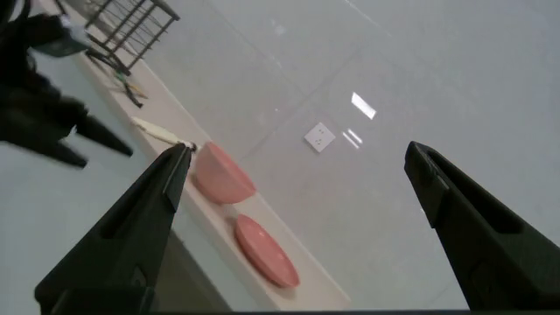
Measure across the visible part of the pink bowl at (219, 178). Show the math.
Actual size ≈ 12.7 cm
Edge pixels: (197, 156), (241, 201)
Apparent size = √((241 - 197)² + (201 - 156)²) = 63 px
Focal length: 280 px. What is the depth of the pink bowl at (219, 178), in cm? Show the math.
Distance from the camera = focal length × actual size / apparent size = 280 × 12.7 / 63 = 56.4 cm
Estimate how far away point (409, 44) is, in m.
1.091
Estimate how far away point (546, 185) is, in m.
0.907
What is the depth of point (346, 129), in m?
1.083
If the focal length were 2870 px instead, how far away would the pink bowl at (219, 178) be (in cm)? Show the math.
Distance from the camera = focal length × actual size / apparent size = 2870 × 12.7 / 63 = 578.6 cm
